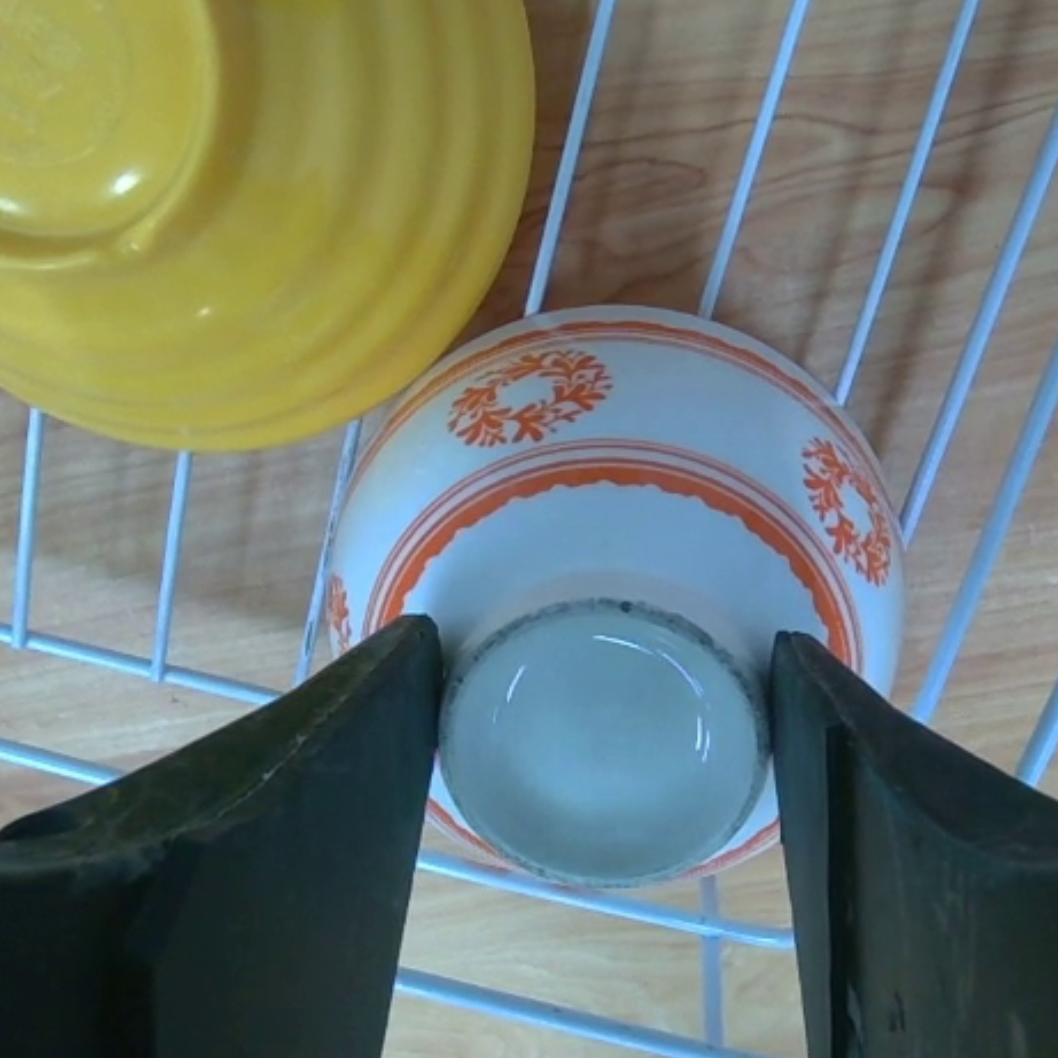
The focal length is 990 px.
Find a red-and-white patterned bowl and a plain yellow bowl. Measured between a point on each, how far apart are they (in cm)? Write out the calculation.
Red-and-white patterned bowl: pixel (620, 478), depth ≈ 14.6 cm
Plain yellow bowl: pixel (168, 180), depth ≈ 13.0 cm
Gap in the image plane ≈ 7.2 cm
Depth gap = 14.6 - 13.0 = 1.6 cm
Distance = √(gap in the image plane² + depth gap²) = √(7.2² + 1.6²) = 7.4 cm
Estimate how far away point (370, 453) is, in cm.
17.6
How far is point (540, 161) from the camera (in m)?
0.198
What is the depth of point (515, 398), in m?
0.158
